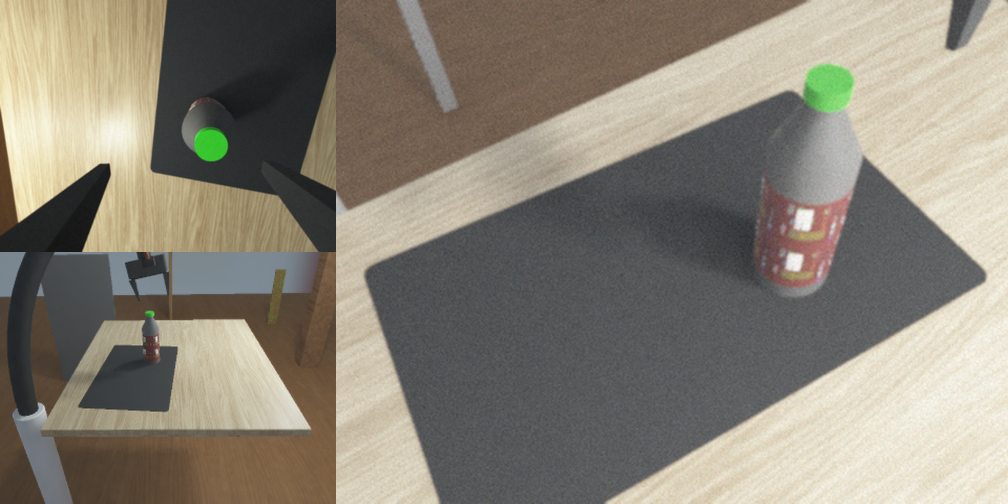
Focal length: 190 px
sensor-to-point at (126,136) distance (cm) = 40.9
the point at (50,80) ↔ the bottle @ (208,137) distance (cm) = 39.2
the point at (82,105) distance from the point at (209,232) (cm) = 39.3
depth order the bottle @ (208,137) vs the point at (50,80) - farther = point at (50,80)
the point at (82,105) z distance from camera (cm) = 41.2
